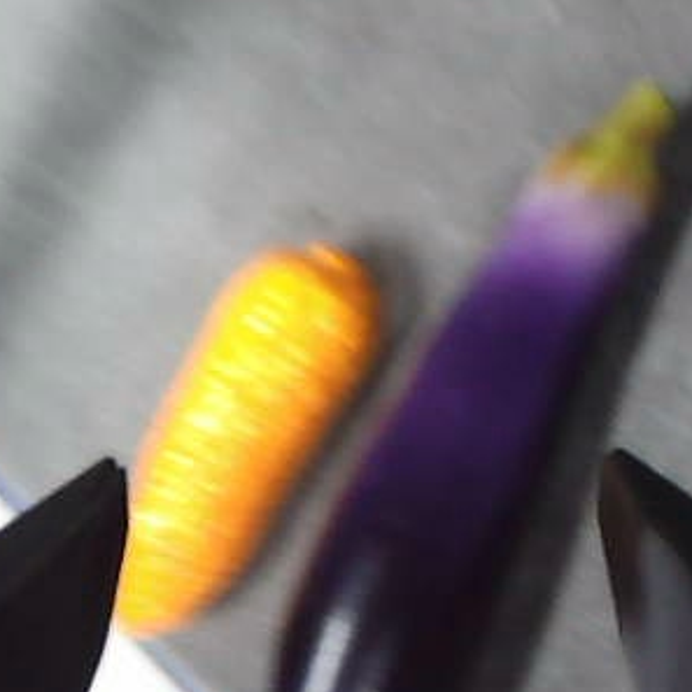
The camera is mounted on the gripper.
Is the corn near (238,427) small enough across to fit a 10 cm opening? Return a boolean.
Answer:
True
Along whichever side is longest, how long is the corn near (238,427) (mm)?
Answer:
Best guess, 137 mm.
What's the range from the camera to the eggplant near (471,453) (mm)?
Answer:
Maybe 257 mm.
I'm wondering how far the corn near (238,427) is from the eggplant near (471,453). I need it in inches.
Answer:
Best guess: 3.5 in.
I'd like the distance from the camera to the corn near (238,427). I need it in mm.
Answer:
It's about 317 mm away.
